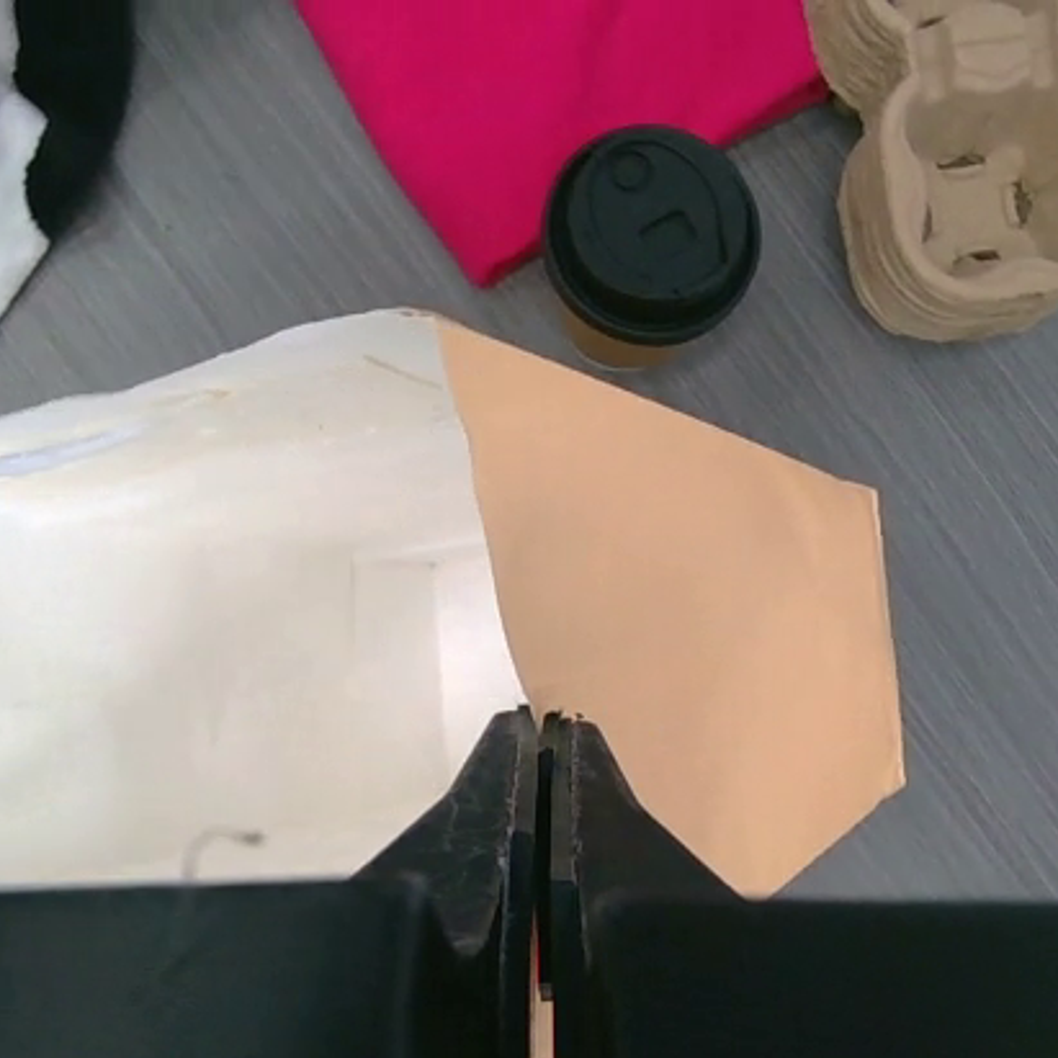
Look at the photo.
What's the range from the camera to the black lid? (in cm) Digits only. 39.2
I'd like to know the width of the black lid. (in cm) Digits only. 8.5
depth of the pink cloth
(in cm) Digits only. 47.0
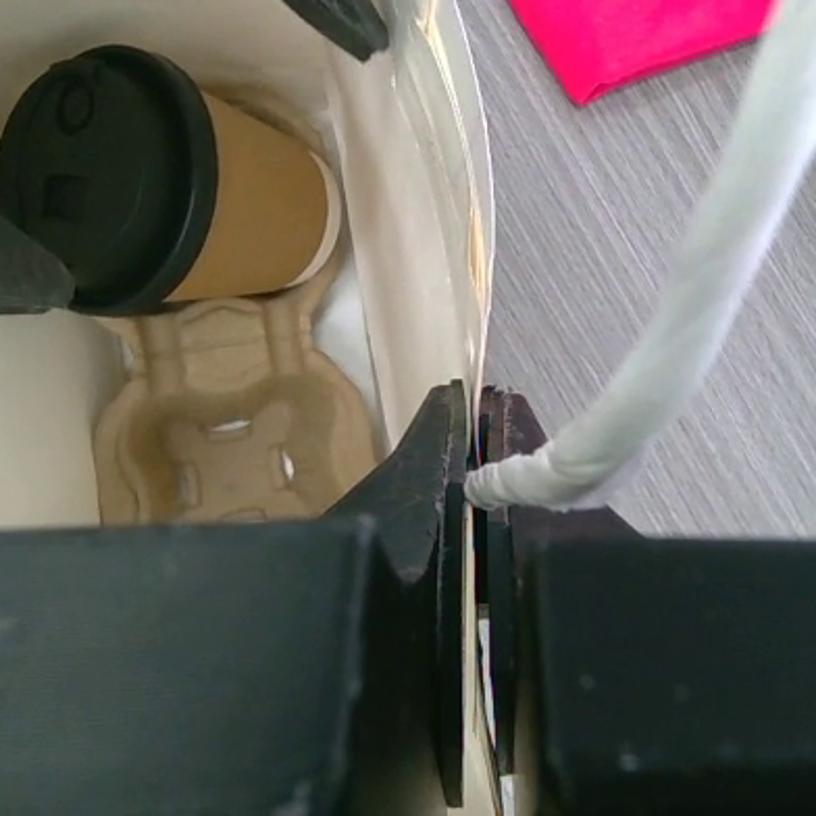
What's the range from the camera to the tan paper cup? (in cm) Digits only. 23.5
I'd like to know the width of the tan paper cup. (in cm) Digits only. 10.6
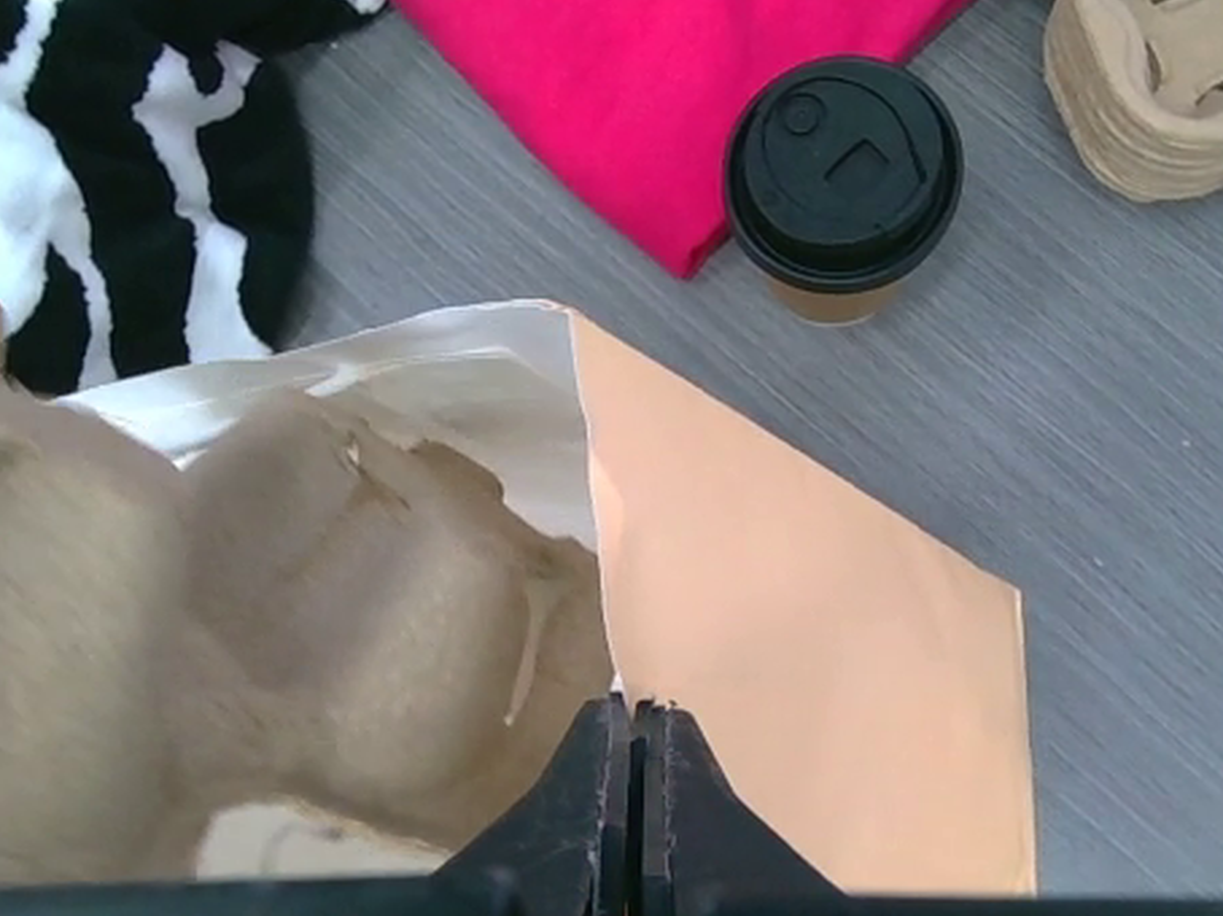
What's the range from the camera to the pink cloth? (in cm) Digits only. 47.6
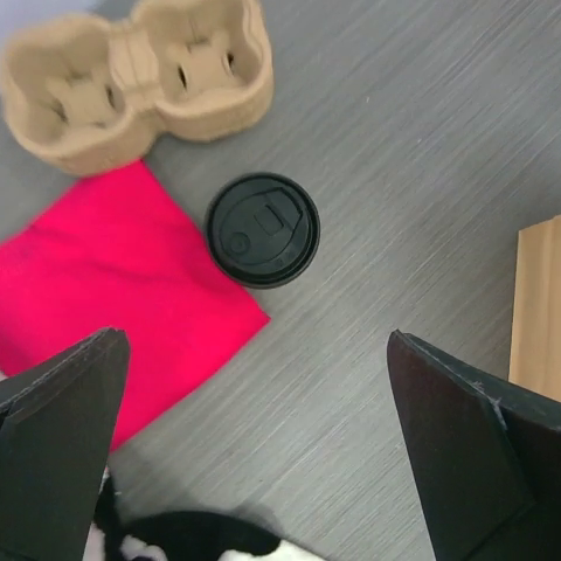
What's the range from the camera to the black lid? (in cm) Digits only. 33.8
